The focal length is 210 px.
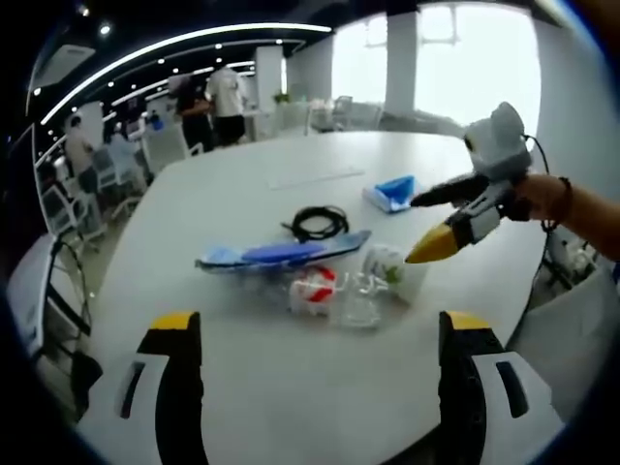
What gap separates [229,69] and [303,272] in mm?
2771

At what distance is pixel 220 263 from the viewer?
0.213 meters

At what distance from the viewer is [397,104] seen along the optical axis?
248.5 cm

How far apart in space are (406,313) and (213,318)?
25.7cm

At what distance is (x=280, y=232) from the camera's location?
1.244 ft

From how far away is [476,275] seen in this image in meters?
0.278

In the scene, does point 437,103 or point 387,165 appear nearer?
point 387,165

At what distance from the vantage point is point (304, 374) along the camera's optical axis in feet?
0.591

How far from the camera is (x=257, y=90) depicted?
4.396m

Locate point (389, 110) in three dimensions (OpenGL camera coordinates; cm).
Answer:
(97.6, 157.9, -235.0)

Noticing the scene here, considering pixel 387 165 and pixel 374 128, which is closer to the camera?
pixel 387 165

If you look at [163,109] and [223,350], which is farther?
[163,109]

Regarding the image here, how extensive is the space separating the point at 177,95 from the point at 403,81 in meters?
3.066

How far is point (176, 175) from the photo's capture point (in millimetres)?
655

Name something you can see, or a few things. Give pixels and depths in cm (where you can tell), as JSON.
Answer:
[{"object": "blue tissue pack", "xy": [395, 191], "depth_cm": 46.2}, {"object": "white paper cup", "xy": [397, 271], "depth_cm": 23.4}, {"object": "flat blue packet", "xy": [286, 251], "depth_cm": 25.4}, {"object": "white round table", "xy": [242, 387], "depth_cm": 16.1}, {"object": "clear plastic cup", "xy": [357, 297]}, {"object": "black cable coil", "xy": [321, 221]}]

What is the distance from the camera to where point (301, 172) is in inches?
23.99

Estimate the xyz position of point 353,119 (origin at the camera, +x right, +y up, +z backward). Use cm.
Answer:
(48.1, 147.3, -251.7)

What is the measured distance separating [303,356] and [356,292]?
110mm
